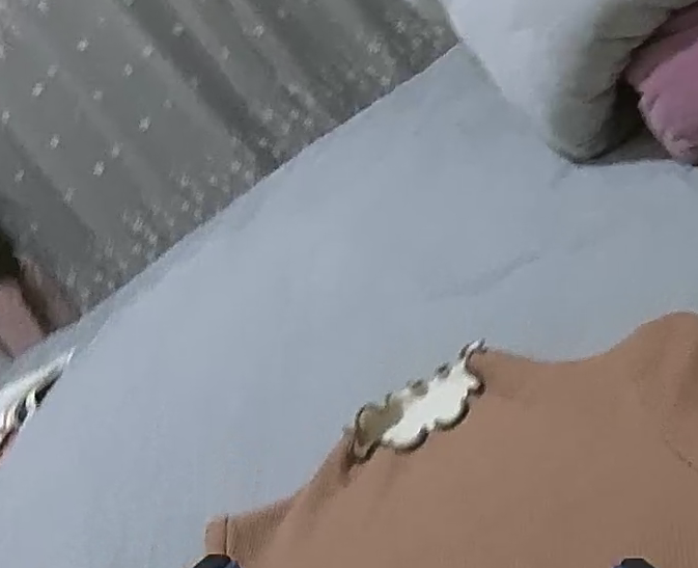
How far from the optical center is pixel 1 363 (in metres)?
2.648

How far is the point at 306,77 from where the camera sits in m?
2.420

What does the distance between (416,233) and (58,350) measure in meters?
1.174

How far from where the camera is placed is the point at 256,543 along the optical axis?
415mm

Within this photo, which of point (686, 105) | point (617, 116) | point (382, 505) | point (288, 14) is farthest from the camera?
point (288, 14)

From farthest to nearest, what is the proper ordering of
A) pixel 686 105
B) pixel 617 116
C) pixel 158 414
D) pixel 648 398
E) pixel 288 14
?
pixel 288 14
pixel 158 414
pixel 617 116
pixel 686 105
pixel 648 398

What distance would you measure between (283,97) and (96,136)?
669mm

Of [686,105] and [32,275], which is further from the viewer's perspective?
[32,275]

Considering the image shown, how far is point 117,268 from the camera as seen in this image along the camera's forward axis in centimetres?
274.0

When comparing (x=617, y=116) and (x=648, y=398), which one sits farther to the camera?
(x=617, y=116)

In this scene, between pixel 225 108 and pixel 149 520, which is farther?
pixel 225 108

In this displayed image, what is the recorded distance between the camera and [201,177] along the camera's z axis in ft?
8.495

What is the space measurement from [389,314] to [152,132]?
2.130 metres

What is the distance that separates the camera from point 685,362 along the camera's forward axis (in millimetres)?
307

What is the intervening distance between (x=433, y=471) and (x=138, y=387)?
0.637 metres

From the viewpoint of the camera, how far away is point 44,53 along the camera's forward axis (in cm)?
244.9

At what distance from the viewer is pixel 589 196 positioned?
536mm

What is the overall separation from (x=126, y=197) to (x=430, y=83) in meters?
1.631

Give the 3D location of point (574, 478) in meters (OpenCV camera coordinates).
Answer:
(0.093, 0.080, 0.305)

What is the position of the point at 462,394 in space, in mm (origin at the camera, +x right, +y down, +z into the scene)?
(61, 59, 416)

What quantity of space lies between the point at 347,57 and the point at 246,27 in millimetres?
338

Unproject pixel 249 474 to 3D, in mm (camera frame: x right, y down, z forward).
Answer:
(-72, 133, 535)

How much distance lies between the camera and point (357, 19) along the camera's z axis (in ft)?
7.661
